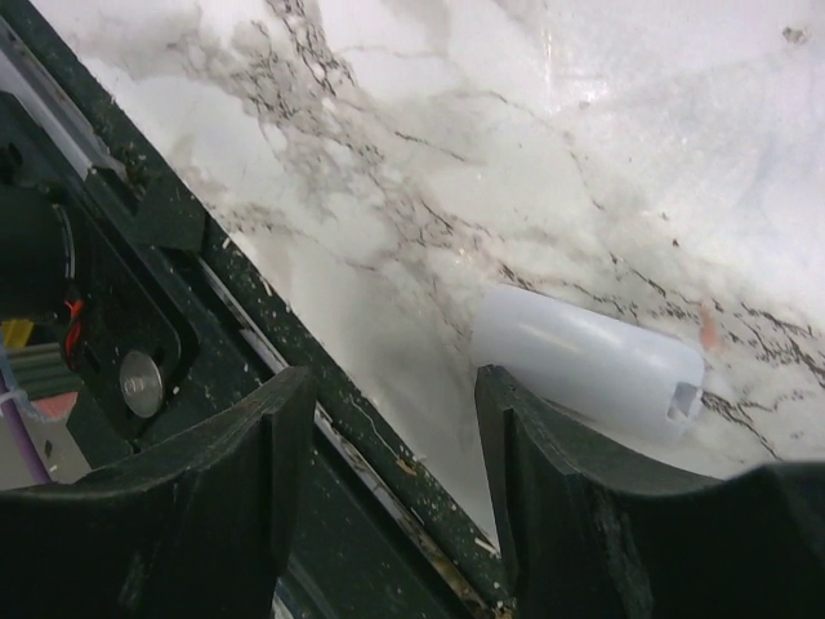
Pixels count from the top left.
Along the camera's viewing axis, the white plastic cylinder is 0.13 meters out.
